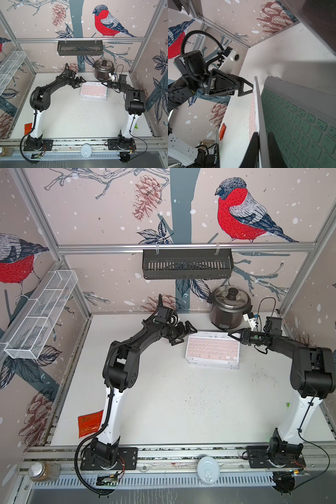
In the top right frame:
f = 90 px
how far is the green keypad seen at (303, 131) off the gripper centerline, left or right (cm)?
Right by 5.8 centimetres.
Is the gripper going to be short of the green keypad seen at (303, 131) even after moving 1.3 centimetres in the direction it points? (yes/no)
Yes.
